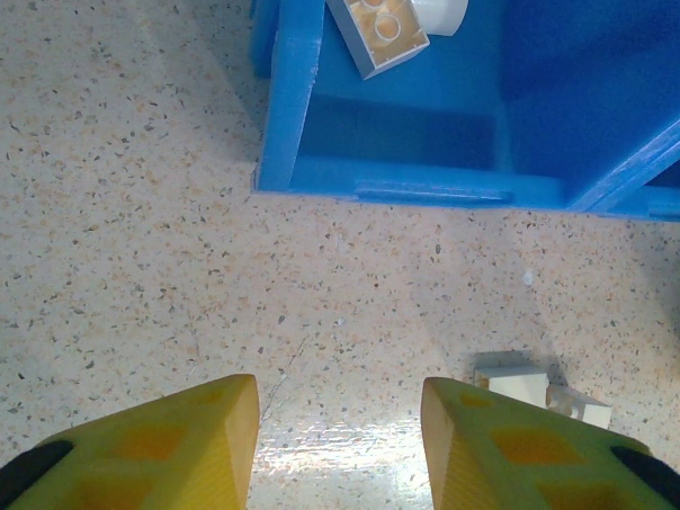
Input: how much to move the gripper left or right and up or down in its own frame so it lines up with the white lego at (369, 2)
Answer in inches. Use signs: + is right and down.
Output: [0.5, -3.1]
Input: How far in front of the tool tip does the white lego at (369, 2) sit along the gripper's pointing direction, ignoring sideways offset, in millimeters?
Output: 168
